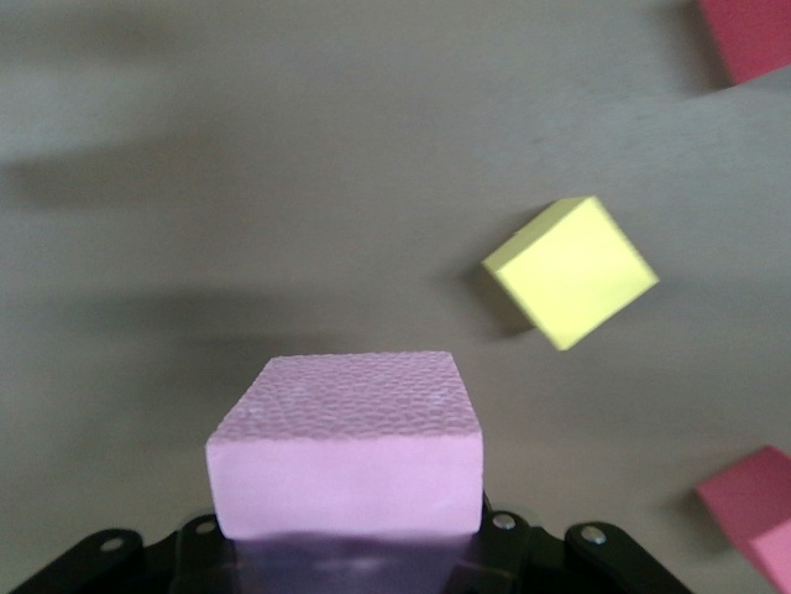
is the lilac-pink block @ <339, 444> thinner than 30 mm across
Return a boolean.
False
